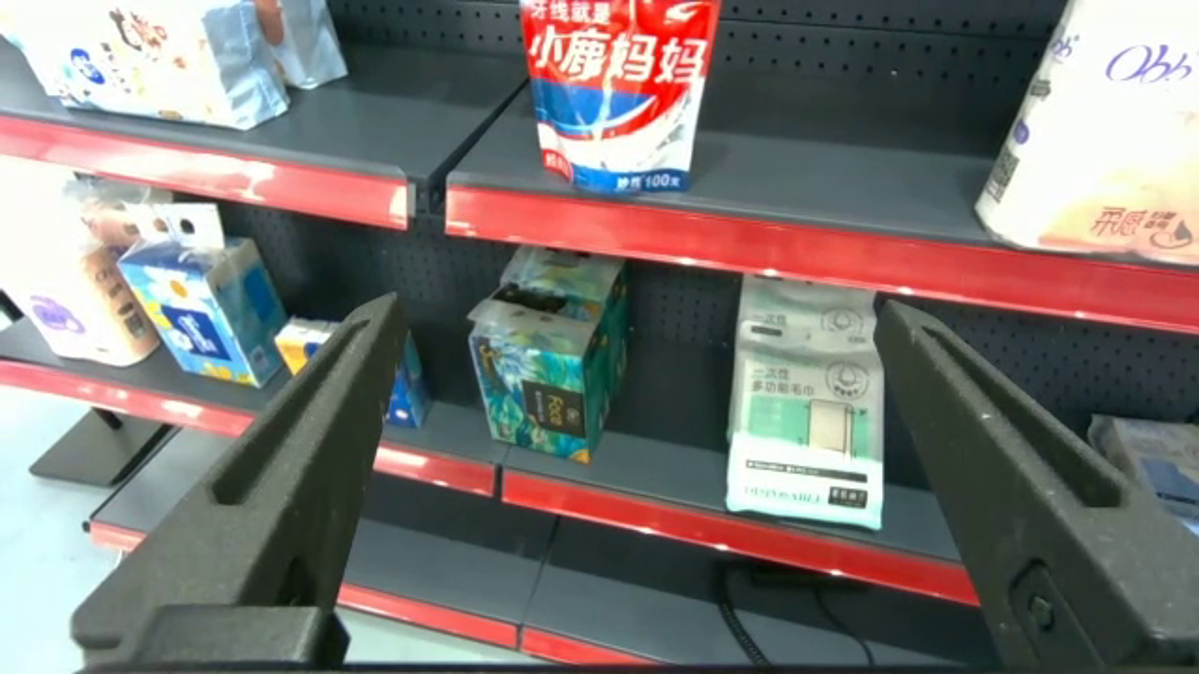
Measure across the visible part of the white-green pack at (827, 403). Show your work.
Actual span ≈ 17.2 cm
Edges: (730, 395), (883, 408)
Apparent span = √((883 - 730)² + (408 - 395)²) = 154 px
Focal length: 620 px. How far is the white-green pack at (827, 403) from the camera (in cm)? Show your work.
Distance = focal length × actual span / apparent span = 620 × 17.2 / 154 = 69.2 cm
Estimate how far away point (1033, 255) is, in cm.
41.7
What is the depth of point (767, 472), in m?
0.682
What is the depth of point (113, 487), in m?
1.135
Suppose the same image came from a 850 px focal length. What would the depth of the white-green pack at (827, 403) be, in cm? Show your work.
Distance = focal length × actual span / apparent span = 850 × 17.2 / 154 = 94.9 cm
